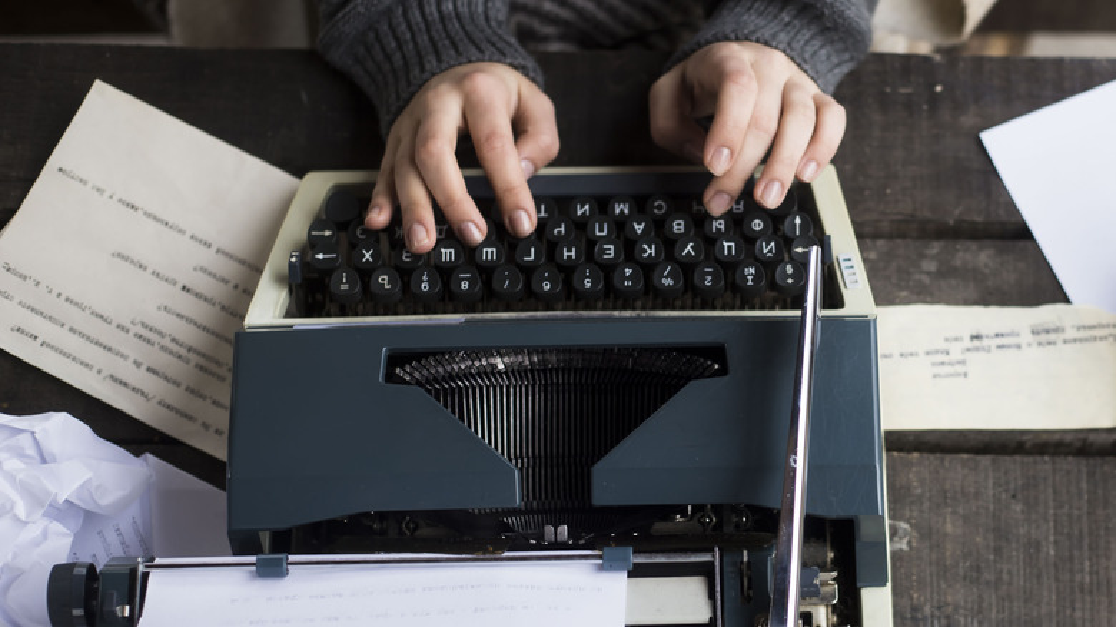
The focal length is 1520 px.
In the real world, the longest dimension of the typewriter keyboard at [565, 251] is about 30 centimeters.
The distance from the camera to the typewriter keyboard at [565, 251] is 77 centimeters.
